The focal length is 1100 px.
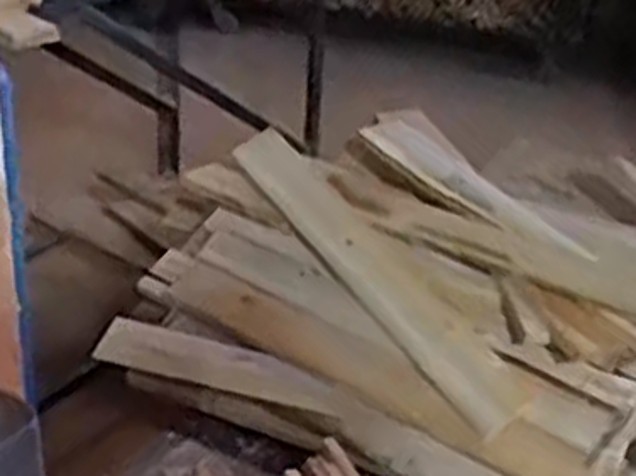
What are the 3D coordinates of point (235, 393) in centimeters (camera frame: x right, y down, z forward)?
(-8.5, 16.1, 113.5)

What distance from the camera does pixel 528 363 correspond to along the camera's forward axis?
1082 millimetres

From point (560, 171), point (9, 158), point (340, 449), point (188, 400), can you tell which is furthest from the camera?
point (560, 171)

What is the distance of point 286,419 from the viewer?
1.12 meters

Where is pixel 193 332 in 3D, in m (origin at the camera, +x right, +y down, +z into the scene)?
(-0.136, 0.103, 1.199)

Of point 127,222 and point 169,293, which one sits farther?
point 127,222

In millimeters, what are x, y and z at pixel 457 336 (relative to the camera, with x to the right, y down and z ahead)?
(143, 101, 1124)

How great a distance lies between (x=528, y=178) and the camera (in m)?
1.66

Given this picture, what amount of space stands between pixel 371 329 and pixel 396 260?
10.0 cm

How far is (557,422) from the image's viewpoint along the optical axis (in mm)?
1031

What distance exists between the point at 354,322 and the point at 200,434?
0.652ft

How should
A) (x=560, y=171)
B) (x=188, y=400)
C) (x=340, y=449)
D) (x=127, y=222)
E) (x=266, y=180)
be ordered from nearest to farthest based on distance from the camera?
(x=340, y=449), (x=188, y=400), (x=266, y=180), (x=560, y=171), (x=127, y=222)

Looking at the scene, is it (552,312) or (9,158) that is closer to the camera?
(9,158)

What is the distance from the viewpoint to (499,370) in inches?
42.31

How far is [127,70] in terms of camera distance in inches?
90.22

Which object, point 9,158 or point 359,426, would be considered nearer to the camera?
point 9,158

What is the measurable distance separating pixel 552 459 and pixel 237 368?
1.098 feet

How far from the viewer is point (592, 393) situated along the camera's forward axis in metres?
1.04

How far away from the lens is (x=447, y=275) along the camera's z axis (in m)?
1.17

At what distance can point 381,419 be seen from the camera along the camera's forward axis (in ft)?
3.56

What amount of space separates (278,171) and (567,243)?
0.34 metres

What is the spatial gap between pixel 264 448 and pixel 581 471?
31.5 centimetres

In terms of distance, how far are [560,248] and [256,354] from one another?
34.0 centimetres
